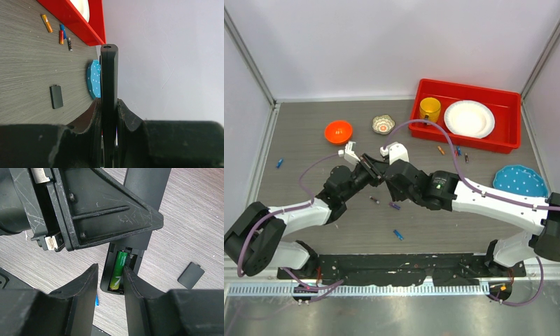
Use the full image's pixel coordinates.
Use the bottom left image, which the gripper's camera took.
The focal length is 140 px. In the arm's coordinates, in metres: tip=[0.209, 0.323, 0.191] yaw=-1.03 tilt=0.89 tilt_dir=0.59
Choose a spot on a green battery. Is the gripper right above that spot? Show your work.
Green battery: at (119, 269)
Spot straight below the gripper: (109, 268)
Offset right in the picture ~ 0.010 m
Offset up in the picture ~ 0.000 m
Picture right, in the arm's axes = (cos(yaw), sin(yaw)) = (cos(-1.03), sin(-1.03)) = (0.515, -0.857)
Picture up, in the arm's axes = (-sin(yaw), cos(yaw)) = (0.857, 0.515)
Move = offset right * picture right + offset up * picture up = 0.010 * (0.515, -0.857) + 0.000 * (0.857, 0.515) = (0.005, -0.009) m
Goal = tip + move = (0.209, 0.323) + (0.005, -0.009) = (0.214, 0.314) m
Distance to move = sqrt(0.005**2 + (-0.009)**2) = 0.010 m
Lined up (within 0.02 m)? 0.010 < 0.02, so yes
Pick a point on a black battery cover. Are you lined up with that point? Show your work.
Black battery cover: at (190, 275)
Spot straight below the gripper: (109, 268)
Offset right in the picture ~ 0.175 m
Offset up in the picture ~ -0.033 m
Picture right, in the arm's axes = (cos(yaw), sin(yaw)) = (cos(-1.03), sin(-1.03)) = (0.515, -0.857)
Picture up, in the arm's axes = (-sin(yaw), cos(yaw)) = (0.857, 0.515)
Move = offset right * picture right + offset up * picture up = 0.175 * (0.515, -0.857) + (-0.033) * (0.857, 0.515) = (0.062, -0.167) m
Goal = tip + move = (0.209, 0.323) + (0.062, -0.167) = (0.271, 0.156) m
Distance to move = sqrt(0.062**2 + (-0.167)**2) = 0.178 m
Lined up (within 0.02 m)? 0.178 >= 0.02, so no
